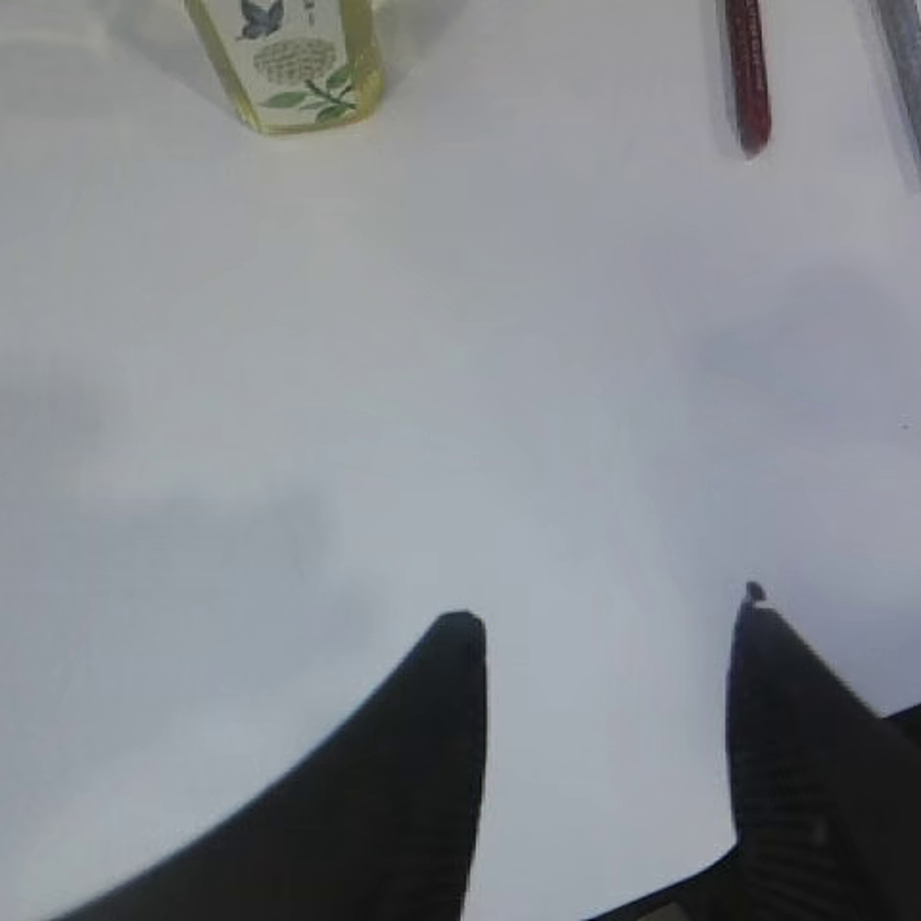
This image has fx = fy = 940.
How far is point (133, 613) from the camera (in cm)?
33.3
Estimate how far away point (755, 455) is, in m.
0.371
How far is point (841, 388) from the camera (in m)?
0.381
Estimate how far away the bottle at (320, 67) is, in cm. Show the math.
Actual span ~ 6.0 cm
Edge pixels: (215, 67), (380, 67)
Span in the image = 380 - 215 = 165 px
Depth = focal length * actual span / span in the image = 940 * 6.0 / 165 = 34.2 cm
